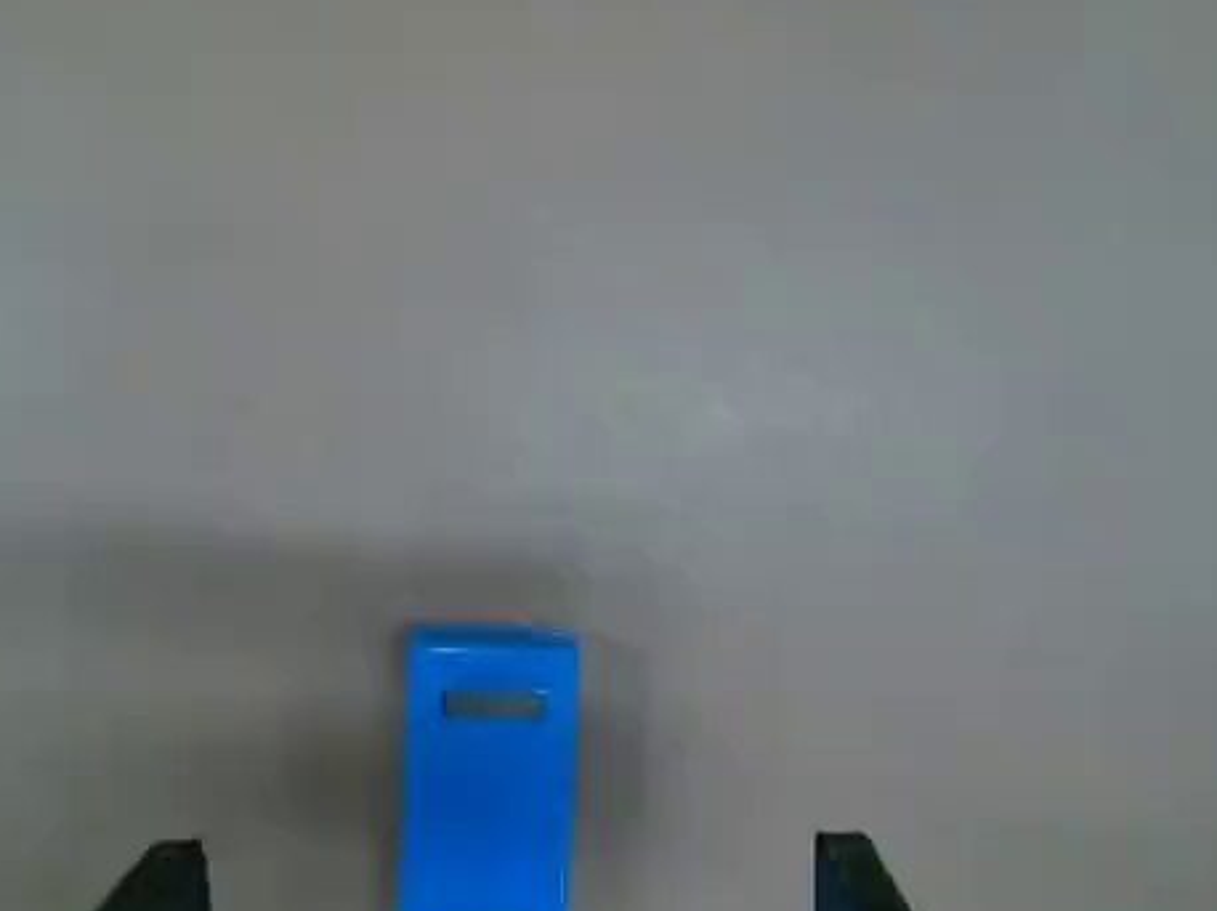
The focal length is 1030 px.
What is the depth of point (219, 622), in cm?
34.0
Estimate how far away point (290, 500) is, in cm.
34.0
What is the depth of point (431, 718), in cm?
31.1
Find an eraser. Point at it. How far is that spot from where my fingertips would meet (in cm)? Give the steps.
Where the fingertips would meet: at (521, 843), depth: about 15.6 cm
Eraser: at (487, 803), depth: about 31.3 cm
Forward = object depth - fingertip depth = 31.3 - 15.6 = 15.7 cm
Right of the fingertips: about -1.9 cm
Down from the fingertips: about 4.3 cm
Straight-line distance = sqrt(forward^2 + right^2 + down^2) = sqrt(15.7^2 + (-1.9)^2 + 4.3^2) = 16.4 cm
